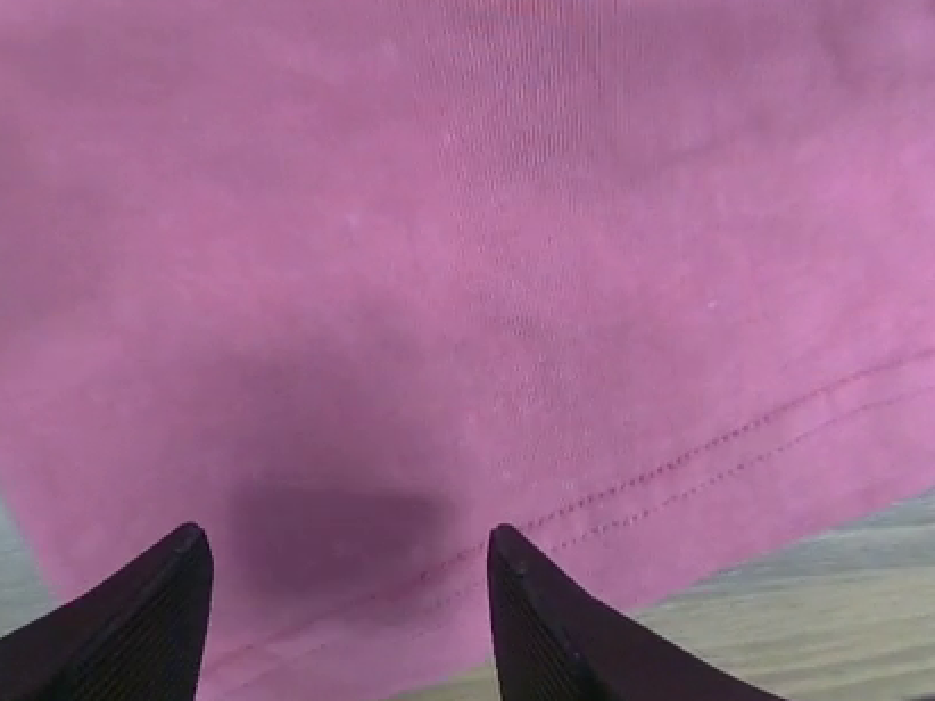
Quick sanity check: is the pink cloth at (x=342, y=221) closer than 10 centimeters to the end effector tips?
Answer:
yes
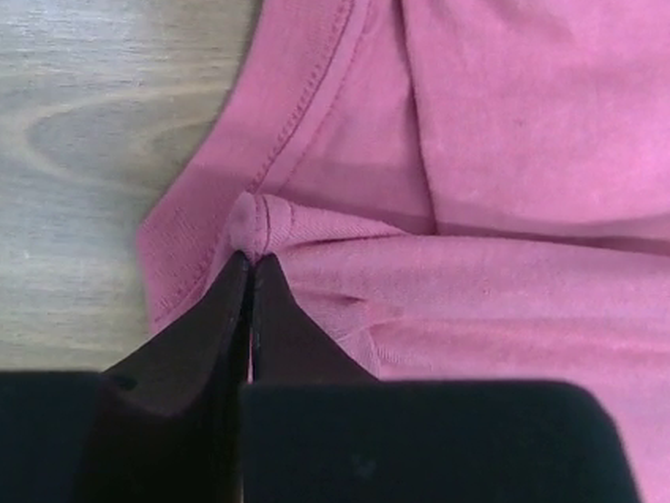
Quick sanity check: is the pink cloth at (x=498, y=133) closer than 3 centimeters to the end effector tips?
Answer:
no
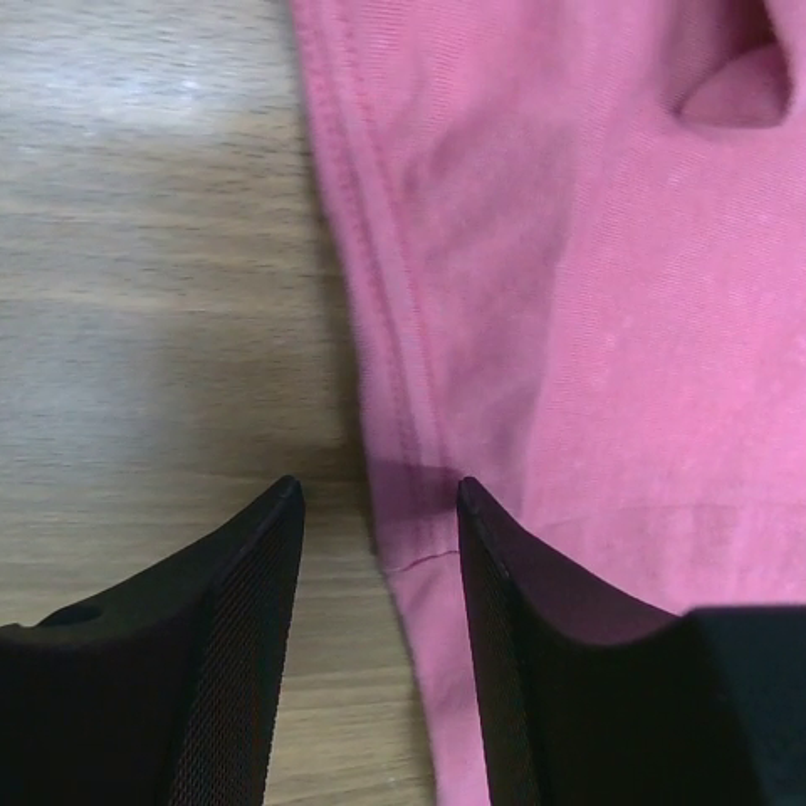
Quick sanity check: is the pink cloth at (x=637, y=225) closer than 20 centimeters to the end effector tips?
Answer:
yes
